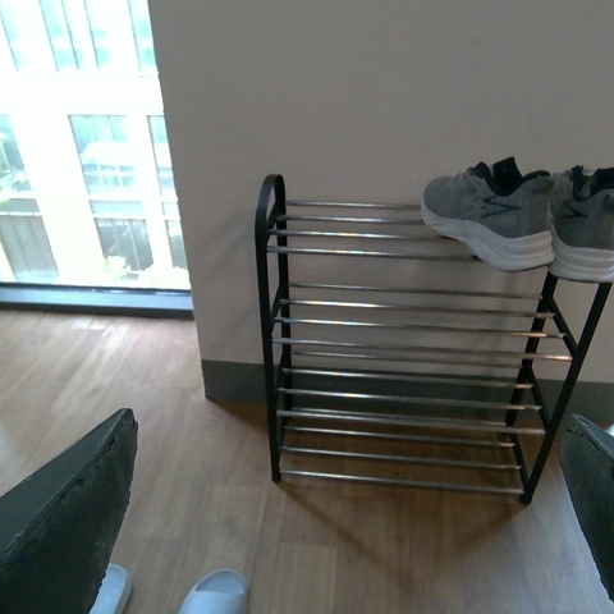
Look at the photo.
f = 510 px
<question>Hey, quick one: which is bigger in the real world, the grey sneaker at pixel (493, 210) or the outer sneaker at pixel (586, 201)?</question>
<answer>grey sneaker</answer>
<question>Someone wants to drag the outer sneaker at pixel (586, 201) to the grey sneaker at pixel (493, 210). Do they drag it right or left in the picture?</question>
<answer>left</answer>
